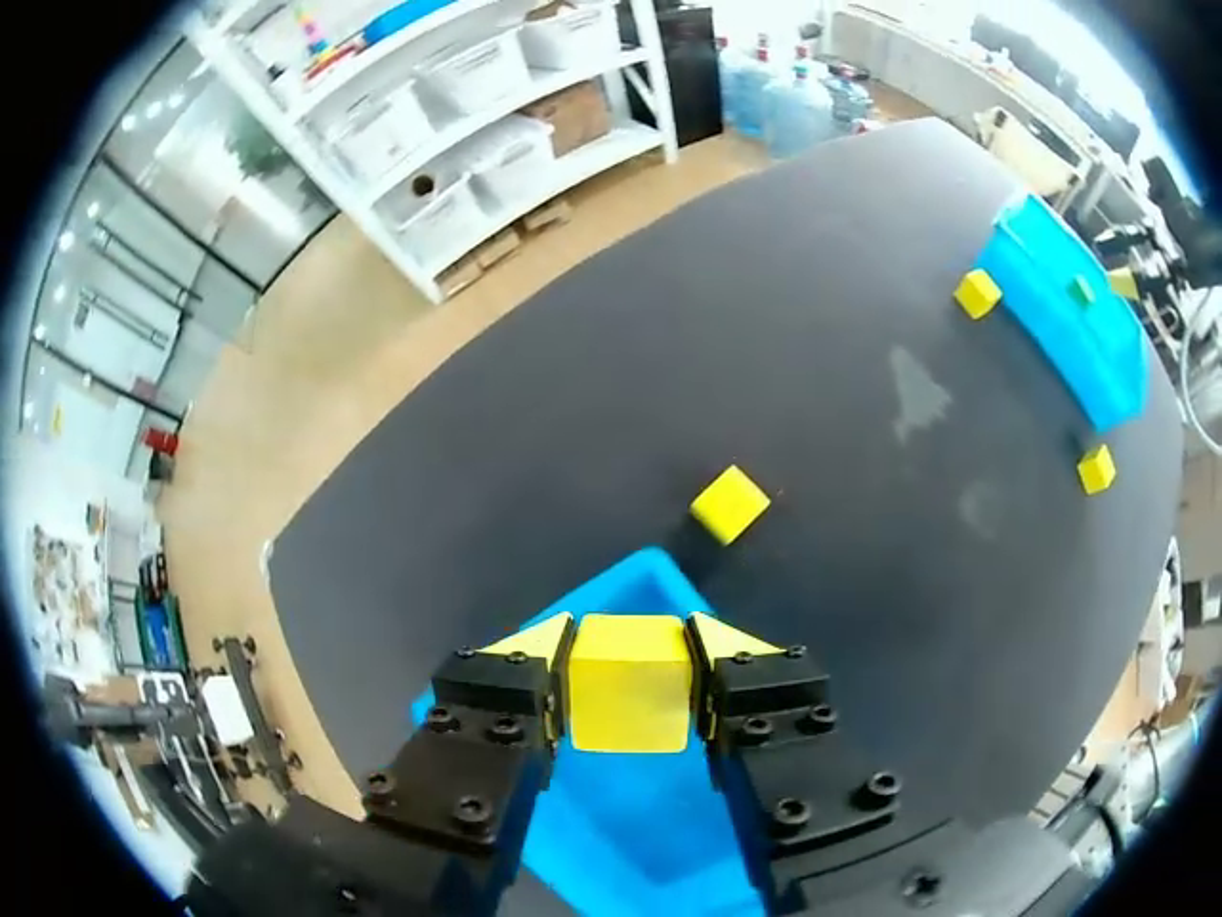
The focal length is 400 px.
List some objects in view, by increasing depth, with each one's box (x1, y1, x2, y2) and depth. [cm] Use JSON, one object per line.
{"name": "white storage bin", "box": [456, 115, 556, 204], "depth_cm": 96.6}
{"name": "white storage bin", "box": [395, 176, 487, 266], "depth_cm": 104.5}
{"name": "cardboard box", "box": [521, 199, 573, 233], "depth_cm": 125.4}
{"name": "cardboard box", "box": [437, 254, 483, 298], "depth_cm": 126.0}
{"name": "cardboard box", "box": [474, 227, 521, 269], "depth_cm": 126.4}

